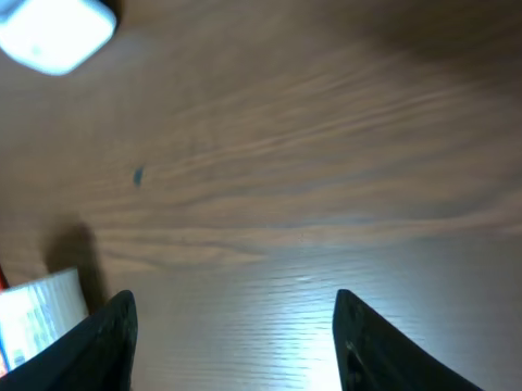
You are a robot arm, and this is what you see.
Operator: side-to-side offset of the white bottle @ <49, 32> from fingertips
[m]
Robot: Roughly 0.151m to the left for the white bottle @ <49, 32>.
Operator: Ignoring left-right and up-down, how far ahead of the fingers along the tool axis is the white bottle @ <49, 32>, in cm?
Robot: 24.4cm in the pointing direction.
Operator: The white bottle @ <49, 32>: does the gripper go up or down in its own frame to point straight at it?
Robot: In the tool frame, pointing straight at the white bottle @ <49, 32> requires the gripper to move up.
